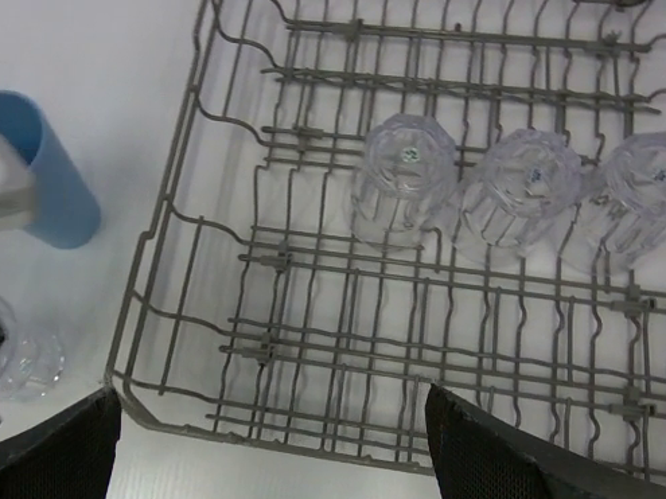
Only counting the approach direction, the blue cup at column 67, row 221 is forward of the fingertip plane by 27.2 centimeters.
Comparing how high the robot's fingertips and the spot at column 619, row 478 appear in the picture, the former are higher.
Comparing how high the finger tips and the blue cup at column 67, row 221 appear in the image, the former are lower.
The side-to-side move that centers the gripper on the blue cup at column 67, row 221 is 17.1 centimeters to the left.
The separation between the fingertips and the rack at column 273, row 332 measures 29.3 centimeters.
